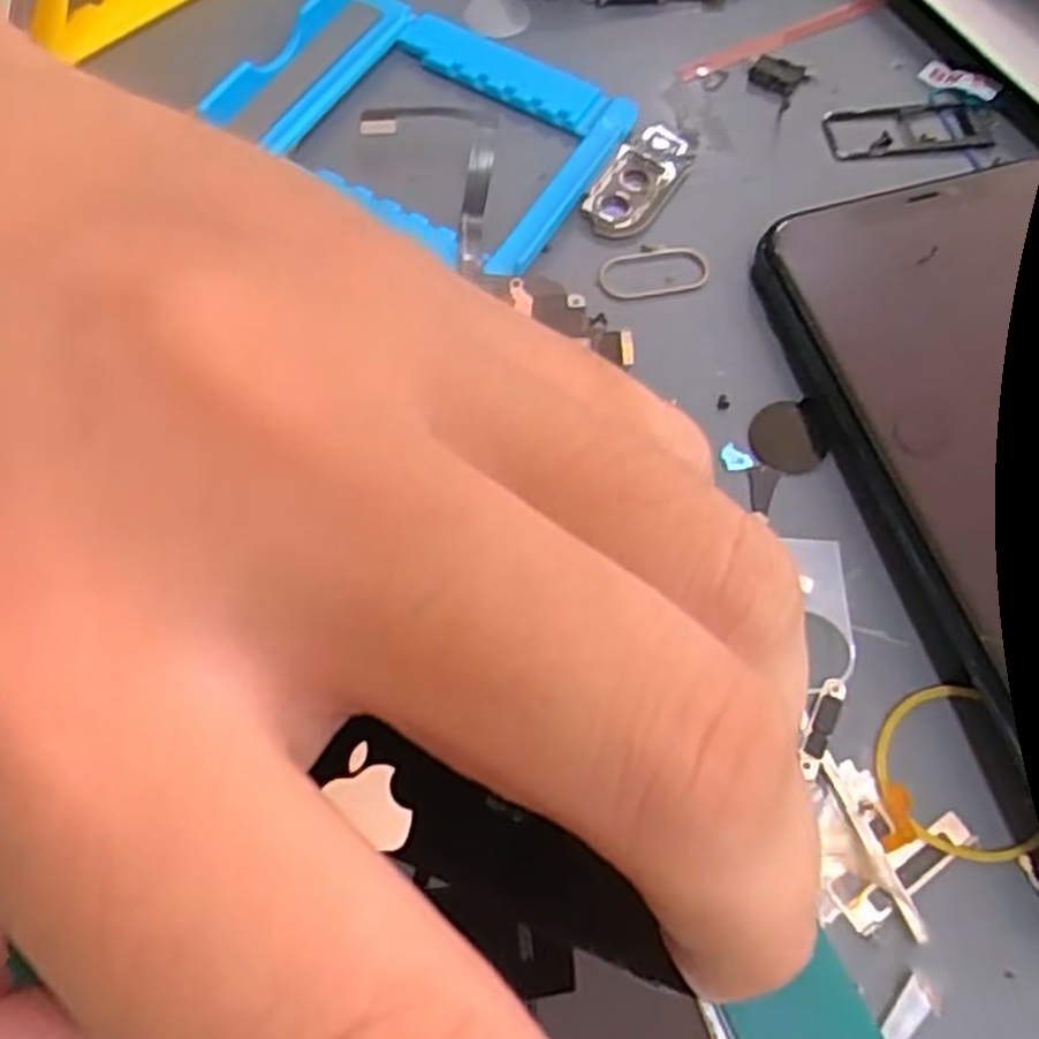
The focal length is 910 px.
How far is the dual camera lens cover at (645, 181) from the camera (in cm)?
20.9
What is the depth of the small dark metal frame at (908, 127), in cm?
22.1
